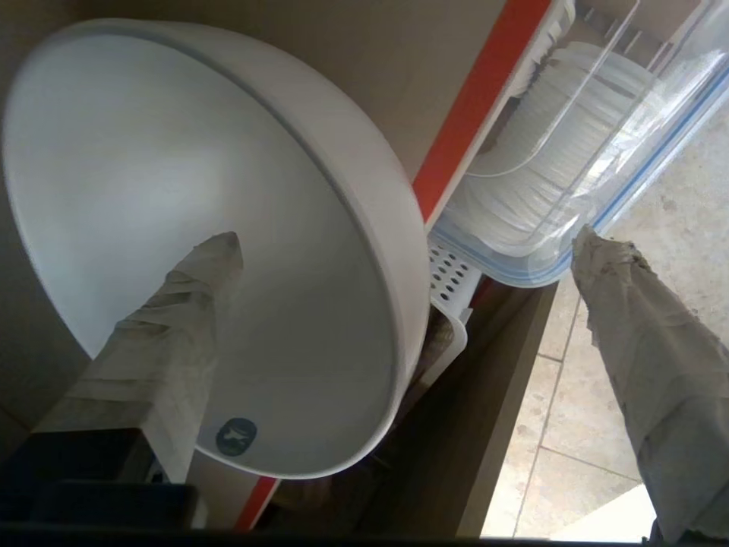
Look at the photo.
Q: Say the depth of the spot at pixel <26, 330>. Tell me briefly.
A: Roughly 336 mm from the viewpoint.
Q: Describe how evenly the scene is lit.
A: Unevenly; dim at left, brighter at right.
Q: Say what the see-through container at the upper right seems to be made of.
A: It seems to be made of clear plastic.
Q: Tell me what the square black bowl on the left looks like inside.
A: The bowl is actually round and white, with a smooth, plain inside apart from a small dark sticker or mark near the rim.
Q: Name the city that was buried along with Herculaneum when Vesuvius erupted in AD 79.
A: Pompeii
